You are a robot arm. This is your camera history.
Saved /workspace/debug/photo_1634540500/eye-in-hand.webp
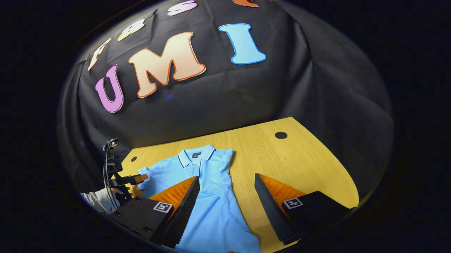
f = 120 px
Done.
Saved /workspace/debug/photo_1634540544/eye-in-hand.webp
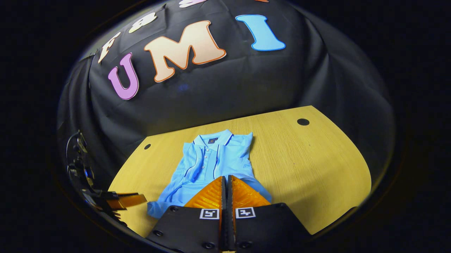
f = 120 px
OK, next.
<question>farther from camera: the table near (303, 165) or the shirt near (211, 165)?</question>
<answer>shirt</answer>
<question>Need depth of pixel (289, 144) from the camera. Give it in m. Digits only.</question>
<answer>0.309</answer>
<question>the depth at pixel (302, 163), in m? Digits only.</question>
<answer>0.236</answer>
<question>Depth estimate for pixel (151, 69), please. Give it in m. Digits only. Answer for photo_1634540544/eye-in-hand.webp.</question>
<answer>0.372</answer>
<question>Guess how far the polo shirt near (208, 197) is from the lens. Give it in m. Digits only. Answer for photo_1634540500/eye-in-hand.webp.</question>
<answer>0.259</answer>
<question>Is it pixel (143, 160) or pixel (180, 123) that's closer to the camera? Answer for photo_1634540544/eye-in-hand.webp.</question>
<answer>pixel (143, 160)</answer>
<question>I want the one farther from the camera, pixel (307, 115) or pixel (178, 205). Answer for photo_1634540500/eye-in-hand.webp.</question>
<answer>pixel (307, 115)</answer>
